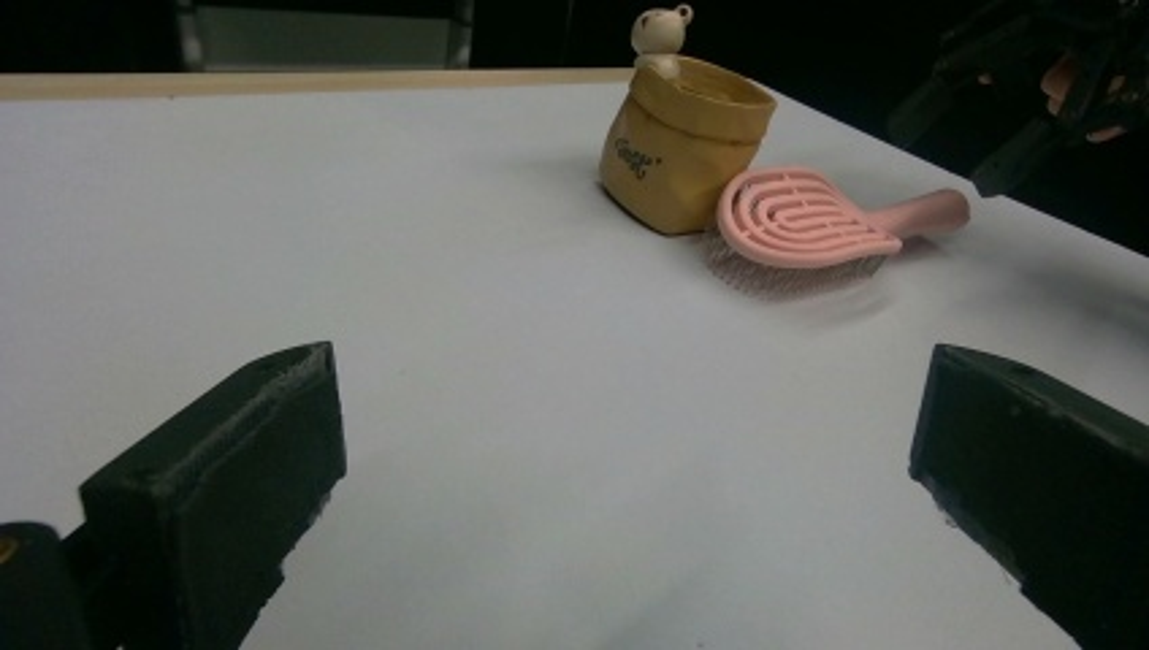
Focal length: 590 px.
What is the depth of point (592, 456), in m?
0.197
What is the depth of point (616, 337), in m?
0.250
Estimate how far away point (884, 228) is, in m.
0.336
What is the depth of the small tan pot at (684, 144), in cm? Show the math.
Real size ≈ 7.6 cm
Edges: (621, 106), (760, 140)
Size in pixels = √((760 − 621)² + (140 − 106)²) = 143 px
Distance = focal length × real size ÷ size in pixels = 590 × 7.6 ÷ 143 = 31.4 cm
